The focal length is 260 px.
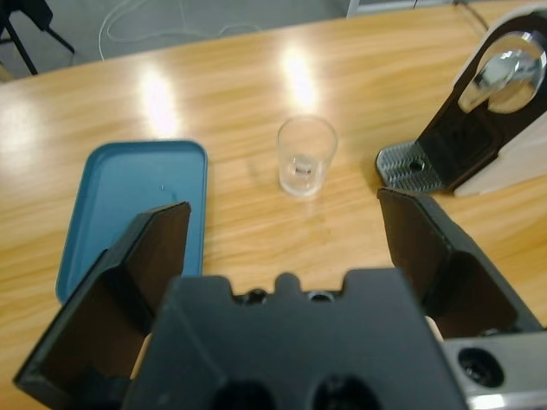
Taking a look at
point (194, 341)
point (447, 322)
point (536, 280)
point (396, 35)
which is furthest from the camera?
point (396, 35)

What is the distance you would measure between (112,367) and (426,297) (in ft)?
0.327

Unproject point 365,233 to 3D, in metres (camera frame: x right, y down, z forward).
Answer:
(0.123, 0.038, 0.338)

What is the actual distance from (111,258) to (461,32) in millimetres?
708

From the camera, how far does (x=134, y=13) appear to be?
169.8 centimetres

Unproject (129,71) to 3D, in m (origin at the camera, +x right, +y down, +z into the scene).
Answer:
(-0.250, -0.231, 0.467)

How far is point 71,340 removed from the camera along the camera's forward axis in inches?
2.32

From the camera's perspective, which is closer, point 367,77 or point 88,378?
point 88,378

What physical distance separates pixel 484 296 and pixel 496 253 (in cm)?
35.3

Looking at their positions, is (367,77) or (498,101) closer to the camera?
(498,101)

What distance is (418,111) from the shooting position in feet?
1.403

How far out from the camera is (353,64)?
0.475 meters

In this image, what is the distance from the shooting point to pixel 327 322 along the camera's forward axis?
1.84 inches

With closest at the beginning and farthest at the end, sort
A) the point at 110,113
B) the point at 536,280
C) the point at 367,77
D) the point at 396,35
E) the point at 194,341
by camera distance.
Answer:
the point at 194,341, the point at 536,280, the point at 110,113, the point at 367,77, the point at 396,35

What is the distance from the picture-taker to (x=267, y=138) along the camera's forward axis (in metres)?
0.406

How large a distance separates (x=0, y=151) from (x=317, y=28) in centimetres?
57.7

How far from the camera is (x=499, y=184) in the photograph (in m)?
0.347

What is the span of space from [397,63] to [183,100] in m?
0.385

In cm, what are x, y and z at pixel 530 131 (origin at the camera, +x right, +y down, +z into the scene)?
(23.2, -6.7, 22.4)

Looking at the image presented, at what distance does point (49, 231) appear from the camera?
341 mm

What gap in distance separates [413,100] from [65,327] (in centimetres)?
51.6

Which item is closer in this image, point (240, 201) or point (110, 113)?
point (240, 201)

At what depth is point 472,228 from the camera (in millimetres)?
340
